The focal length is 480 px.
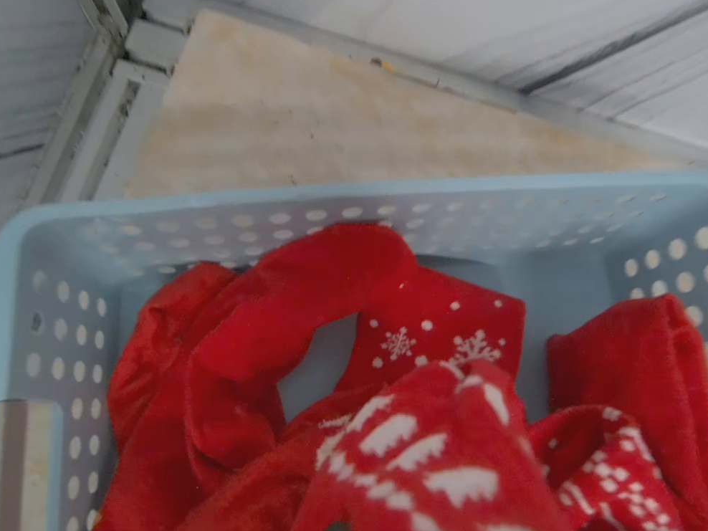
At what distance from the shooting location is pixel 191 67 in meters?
0.287

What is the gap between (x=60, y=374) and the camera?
195 millimetres

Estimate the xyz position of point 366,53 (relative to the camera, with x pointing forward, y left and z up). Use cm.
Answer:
(31.8, -0.8, 13.1)

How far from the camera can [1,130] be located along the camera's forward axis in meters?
0.279

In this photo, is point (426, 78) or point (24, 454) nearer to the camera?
point (24, 454)

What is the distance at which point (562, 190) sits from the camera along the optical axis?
0.661 ft

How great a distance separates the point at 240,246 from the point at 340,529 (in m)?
0.151

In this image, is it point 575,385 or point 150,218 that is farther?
point 575,385

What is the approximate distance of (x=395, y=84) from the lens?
0.296 metres

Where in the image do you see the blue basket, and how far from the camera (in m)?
(13, 286), 0.170 m

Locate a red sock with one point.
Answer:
(428, 503)

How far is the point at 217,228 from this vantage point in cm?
20.4

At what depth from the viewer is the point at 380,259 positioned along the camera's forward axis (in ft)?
0.700

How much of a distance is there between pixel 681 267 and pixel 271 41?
0.818 feet

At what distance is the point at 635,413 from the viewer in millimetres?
200

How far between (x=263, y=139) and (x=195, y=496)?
0.179m

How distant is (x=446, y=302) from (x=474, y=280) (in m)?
0.036

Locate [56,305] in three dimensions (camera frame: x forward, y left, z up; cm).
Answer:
(19.6, 12.3, -1.6)

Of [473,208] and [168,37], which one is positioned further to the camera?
[168,37]
